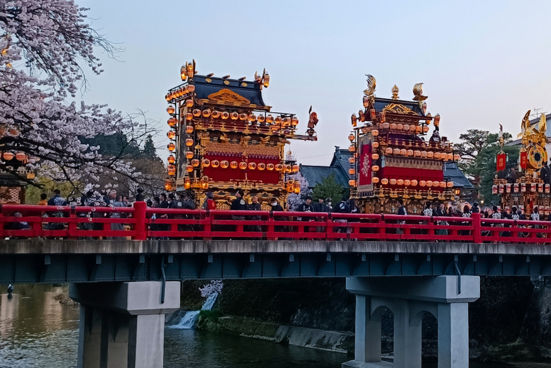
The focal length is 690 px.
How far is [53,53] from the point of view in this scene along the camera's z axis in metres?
16.6

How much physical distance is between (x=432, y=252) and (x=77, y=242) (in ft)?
48.6

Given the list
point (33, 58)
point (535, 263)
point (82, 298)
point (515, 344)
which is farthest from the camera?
point (515, 344)

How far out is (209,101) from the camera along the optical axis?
4288 cm

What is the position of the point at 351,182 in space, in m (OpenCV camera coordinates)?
(4.98, -0.11, 45.41)

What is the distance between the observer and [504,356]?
1550 inches

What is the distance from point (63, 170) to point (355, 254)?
47.8ft

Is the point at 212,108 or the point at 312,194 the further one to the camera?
the point at 312,194

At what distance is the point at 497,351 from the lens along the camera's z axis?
3976 cm

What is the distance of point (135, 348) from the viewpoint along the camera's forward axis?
22258 millimetres

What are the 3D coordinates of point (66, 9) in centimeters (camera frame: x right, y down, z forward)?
(-507, -423, 1655)

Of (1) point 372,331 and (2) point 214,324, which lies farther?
(2) point 214,324

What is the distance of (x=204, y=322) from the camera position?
50470 millimetres

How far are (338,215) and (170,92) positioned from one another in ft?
68.3

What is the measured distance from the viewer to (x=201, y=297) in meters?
56.2

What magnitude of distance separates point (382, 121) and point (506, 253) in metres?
15.3

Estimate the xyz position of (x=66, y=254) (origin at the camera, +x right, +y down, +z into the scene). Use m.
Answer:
(-6.50, 2.20, 21.39)

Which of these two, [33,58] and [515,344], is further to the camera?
[515,344]

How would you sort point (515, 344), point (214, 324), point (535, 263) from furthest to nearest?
point (214, 324)
point (515, 344)
point (535, 263)

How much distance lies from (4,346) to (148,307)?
20.1m

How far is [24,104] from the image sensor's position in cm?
1675

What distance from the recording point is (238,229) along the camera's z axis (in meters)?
24.7

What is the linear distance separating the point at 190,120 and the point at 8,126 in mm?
20721
